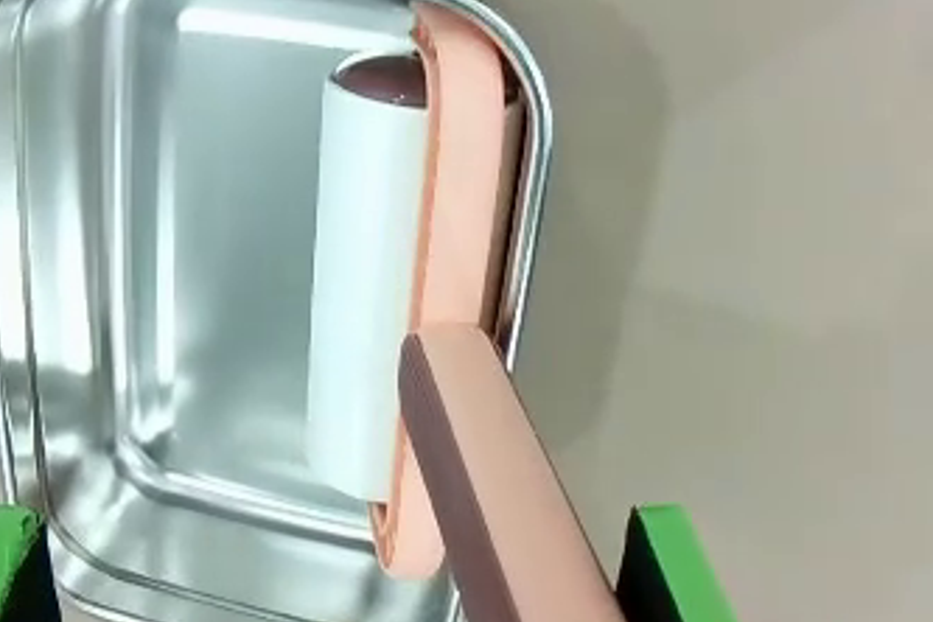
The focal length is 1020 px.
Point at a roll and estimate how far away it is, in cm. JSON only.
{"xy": [376, 121], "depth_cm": 20.5}
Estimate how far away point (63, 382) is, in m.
0.28
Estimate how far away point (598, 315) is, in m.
0.26
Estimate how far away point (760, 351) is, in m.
0.25
